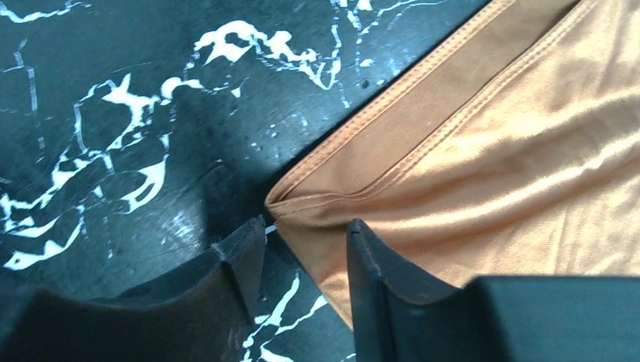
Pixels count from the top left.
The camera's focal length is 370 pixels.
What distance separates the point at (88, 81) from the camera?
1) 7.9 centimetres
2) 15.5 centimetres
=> 2) 15.5 centimetres
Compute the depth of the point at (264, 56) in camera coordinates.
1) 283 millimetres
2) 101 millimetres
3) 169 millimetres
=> 3) 169 millimetres
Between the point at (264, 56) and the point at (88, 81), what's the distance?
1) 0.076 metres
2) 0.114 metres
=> 1) 0.076 metres
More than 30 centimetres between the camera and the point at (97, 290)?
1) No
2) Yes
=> 1) No
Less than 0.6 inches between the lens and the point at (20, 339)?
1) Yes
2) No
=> 2) No
